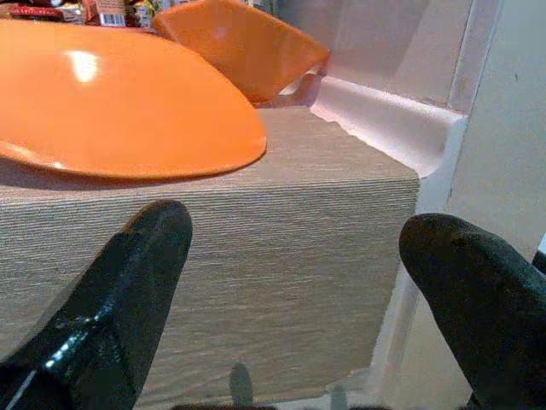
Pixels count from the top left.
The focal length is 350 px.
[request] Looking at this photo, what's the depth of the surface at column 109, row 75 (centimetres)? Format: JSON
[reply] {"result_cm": 20.2}
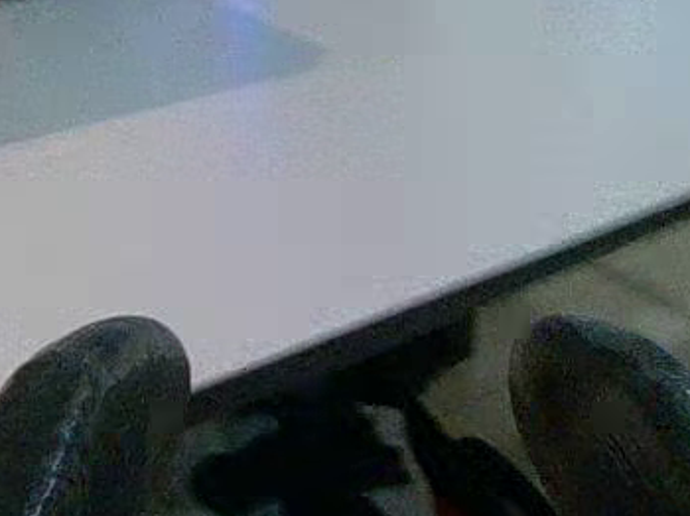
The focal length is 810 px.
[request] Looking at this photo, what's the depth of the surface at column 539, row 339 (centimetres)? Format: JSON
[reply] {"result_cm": 10.2}
